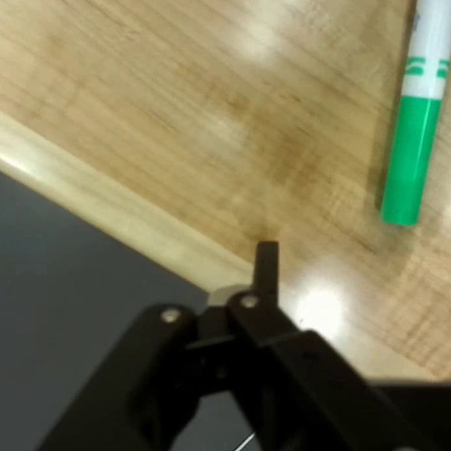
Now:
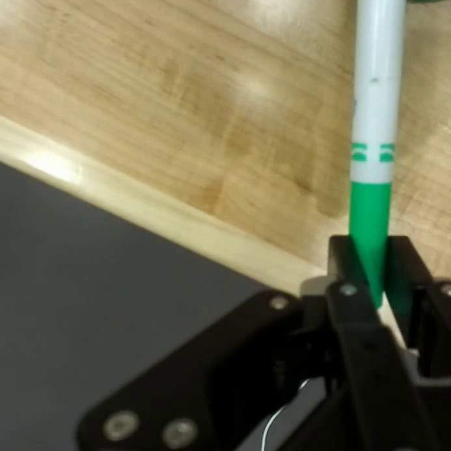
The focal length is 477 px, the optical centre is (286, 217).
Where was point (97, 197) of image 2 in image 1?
[132, 234]
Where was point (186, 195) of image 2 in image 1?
[234, 241]
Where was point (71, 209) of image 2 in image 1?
[100, 244]
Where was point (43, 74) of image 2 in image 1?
[95, 93]
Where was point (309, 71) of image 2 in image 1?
[388, 124]
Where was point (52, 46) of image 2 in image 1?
[111, 64]
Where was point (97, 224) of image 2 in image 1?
[127, 263]
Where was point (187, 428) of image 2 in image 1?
on the gripper
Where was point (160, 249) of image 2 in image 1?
[192, 297]
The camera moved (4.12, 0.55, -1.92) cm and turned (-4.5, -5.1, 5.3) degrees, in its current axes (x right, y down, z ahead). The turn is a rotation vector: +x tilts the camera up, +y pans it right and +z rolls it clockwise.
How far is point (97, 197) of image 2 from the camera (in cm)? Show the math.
Same point in image 1: (132, 234)
Lens distortion: small
With the camera's turn undone = (132, 234) rotated by (4.5, 5.1, -5.3) degrees = (178, 208)
Disparity in x = 178 - 97 = 81 px
Pixels from centre = 178 - 286 = -108 px
Depth = (focal length · move right - pixels from centre · move ahead) / disparity = (477 · 4.12 - (-108) · (-1.92)) / 81 = (1965.24 - 207.36) / 81 = 1757.88 / 81 = 21.7 cm
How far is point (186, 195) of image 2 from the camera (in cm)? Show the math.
Same point in image 1: (234, 241)
Lens distortion: small
With the camera's turn undone = (234, 241) rotated by (4.5, 5.1, -5.3) degrees = (277, 206)
Disparity in x = 277 - 186 = 91 px
Pixels from centre = 277 - 286 = -9 px
Depth = (focal length · move right - pixels from centre · move ahead) / disparity = (477 · 4.12 - (-9) · (-1.92)) / 91 = (1965.24 - 17.28) / 91 = 1947.96 / 91 = 21.4 cm
